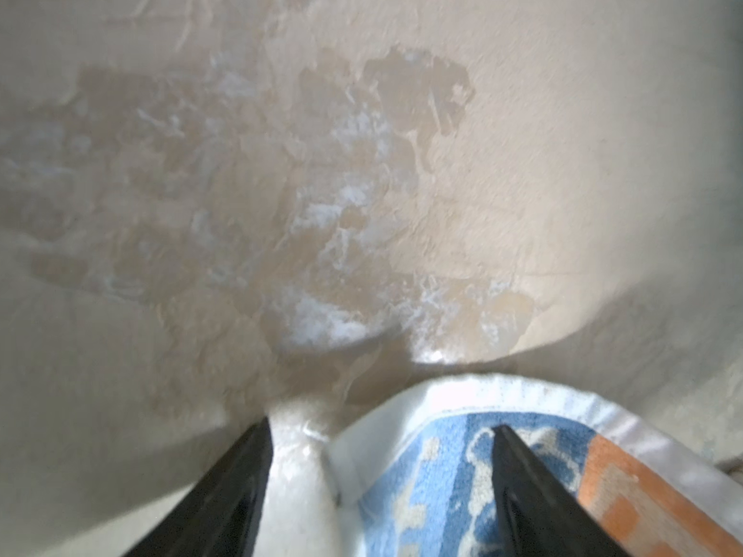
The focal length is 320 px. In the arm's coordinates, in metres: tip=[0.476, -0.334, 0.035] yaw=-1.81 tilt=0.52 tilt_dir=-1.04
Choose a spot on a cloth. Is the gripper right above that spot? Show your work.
Cloth: pixel (409, 462)
Going straight down, the gripper lands at: (359, 415)
Gap right in the picture ≈ 0.016 m
Gap up in the picture ≈ -0.017 m
Picture right, in the arm's axes = (cos(yaw), sin(yaw)) = (cos(-1.81), sin(-1.81)) = (-0.237, -0.972)
Picture up, in the arm's axes = (-sin(yaw), cos(yaw)) = (0.972, -0.237)
Move = gap right × picture right + gap up × picture up = 0.016 × (-0.237, -0.972) + (-0.017) × (0.972, -0.237) = (-0.020, -0.012) m
Goal = tip + move = (0.476, -0.334) + (-0.020, -0.012) = (0.456, -0.346) m
Length of the move = √((-0.020)² + (-0.012)²) = 0.023 m
Lined up (within 0.02 m)? 0.023 ≥ 0.02, so no
